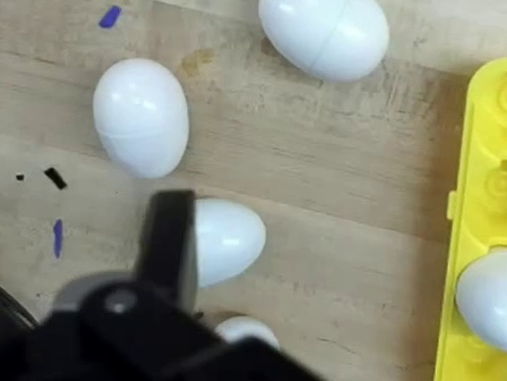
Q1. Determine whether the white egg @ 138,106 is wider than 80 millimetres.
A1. Nope.

